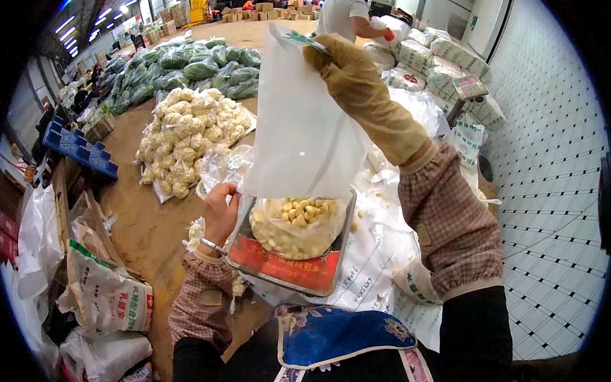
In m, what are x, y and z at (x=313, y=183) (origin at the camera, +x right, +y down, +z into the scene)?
(0.013, -0.013, 0.352)

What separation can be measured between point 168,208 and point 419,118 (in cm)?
184.1

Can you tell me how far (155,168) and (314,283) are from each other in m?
1.619

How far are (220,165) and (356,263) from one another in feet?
2.891

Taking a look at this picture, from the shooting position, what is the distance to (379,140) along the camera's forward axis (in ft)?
0.662

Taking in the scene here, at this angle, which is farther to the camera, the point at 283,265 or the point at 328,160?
the point at 283,265

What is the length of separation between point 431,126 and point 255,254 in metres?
0.933

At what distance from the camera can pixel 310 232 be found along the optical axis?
460 millimetres

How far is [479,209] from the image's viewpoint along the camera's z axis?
17.1cm

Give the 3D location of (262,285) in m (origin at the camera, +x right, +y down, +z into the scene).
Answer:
(-0.260, 0.562, 1.100)

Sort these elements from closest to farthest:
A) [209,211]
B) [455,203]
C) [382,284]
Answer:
1. [455,203]
2. [209,211]
3. [382,284]

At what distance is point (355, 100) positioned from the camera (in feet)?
0.593

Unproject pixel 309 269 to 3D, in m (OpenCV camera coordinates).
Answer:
(0.011, 0.193, 0.477)

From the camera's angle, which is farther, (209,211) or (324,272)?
(324,272)

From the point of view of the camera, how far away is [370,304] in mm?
506

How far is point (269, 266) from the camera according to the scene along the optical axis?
471 millimetres

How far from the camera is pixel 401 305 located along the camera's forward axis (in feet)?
1.661

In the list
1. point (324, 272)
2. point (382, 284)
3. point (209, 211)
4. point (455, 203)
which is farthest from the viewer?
point (382, 284)

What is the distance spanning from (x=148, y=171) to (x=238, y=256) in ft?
5.573

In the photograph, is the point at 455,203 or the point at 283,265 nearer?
the point at 455,203

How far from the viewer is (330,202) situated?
0.500 meters

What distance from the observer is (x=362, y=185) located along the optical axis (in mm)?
729

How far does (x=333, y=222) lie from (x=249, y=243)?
0.222 meters
